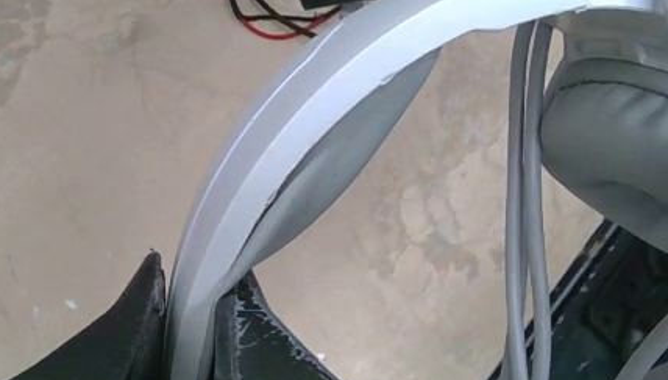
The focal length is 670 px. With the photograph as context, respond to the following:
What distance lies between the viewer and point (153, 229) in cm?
43.3

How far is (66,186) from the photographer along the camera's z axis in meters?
0.42

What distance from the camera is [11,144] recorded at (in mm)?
412

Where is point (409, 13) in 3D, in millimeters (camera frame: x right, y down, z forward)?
(12, -29, 113)

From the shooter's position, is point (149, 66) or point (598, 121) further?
point (149, 66)

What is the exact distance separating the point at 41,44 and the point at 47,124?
2.38 inches

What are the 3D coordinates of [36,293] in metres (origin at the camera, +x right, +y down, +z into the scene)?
(-0.182, 0.063, 0.393)

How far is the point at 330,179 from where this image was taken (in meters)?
0.12

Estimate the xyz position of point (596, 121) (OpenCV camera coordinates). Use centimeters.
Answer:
(5.4, -1.5, 14.7)

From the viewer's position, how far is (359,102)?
0.373 feet

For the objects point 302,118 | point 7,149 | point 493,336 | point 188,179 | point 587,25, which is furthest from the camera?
point 493,336

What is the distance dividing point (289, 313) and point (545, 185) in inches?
9.70

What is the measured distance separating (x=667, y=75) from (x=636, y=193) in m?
0.03

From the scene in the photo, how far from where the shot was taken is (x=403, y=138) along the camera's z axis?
53.2 centimetres

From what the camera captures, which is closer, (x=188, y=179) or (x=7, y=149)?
(x=7, y=149)

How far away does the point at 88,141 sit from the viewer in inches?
17.04

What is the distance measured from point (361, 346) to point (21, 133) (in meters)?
0.27

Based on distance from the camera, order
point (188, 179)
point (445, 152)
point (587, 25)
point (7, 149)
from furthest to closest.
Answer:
point (445, 152), point (188, 179), point (7, 149), point (587, 25)

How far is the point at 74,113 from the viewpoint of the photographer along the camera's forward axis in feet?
1.43

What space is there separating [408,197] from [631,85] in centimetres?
37.6

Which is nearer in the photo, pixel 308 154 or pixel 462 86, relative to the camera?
pixel 308 154

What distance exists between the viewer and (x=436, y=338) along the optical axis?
0.49 meters

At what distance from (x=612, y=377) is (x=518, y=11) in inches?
18.65
